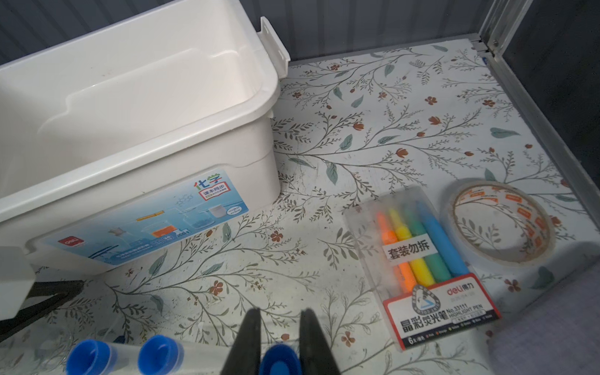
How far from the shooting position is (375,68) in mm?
446

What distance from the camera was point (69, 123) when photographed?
329 mm

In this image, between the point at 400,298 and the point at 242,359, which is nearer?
the point at 242,359

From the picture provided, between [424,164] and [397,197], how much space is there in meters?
0.069

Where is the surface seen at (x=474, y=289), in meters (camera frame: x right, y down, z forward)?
(0.162, 0.088, 0.244)

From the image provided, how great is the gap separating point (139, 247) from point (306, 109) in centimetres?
30.8

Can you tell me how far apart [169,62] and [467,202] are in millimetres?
424

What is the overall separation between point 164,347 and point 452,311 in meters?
0.239

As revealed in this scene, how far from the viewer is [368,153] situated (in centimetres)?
35.7

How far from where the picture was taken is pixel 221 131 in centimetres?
17.8

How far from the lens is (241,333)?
78 millimetres

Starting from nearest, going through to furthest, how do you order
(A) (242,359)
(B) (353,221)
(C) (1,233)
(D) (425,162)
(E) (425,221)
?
1. (A) (242,359)
2. (C) (1,233)
3. (E) (425,221)
4. (B) (353,221)
5. (D) (425,162)

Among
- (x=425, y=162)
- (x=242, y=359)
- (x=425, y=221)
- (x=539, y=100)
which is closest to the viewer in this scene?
(x=242, y=359)

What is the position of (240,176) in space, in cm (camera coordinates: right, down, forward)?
(-6.2, -1.1, 24.9)

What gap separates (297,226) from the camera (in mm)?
313

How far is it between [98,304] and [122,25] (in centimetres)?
32.8

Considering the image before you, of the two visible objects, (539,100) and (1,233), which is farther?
(539,100)

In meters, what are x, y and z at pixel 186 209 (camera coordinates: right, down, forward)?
(-0.123, 0.022, 0.256)

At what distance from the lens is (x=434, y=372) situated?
230mm

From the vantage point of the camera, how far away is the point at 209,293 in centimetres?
28.3

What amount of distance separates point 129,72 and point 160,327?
0.312 m

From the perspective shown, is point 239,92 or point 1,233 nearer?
point 1,233

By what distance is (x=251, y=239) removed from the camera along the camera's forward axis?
31.1cm
